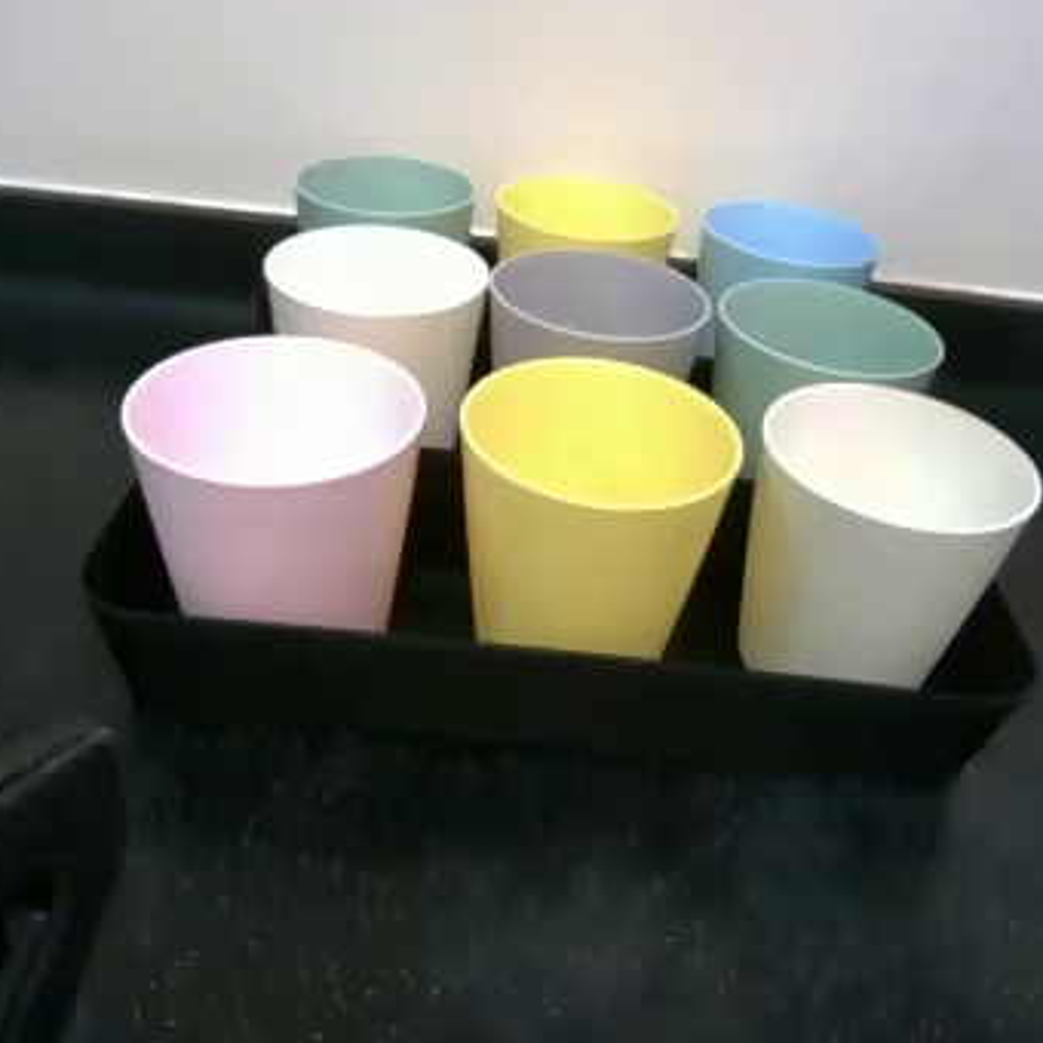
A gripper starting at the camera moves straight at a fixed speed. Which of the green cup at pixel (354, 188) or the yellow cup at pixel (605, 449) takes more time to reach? the green cup
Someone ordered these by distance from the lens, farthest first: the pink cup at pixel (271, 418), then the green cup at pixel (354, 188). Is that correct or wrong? wrong
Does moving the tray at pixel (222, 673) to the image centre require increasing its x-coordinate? yes
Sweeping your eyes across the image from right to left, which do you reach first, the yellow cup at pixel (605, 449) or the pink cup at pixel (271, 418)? the yellow cup
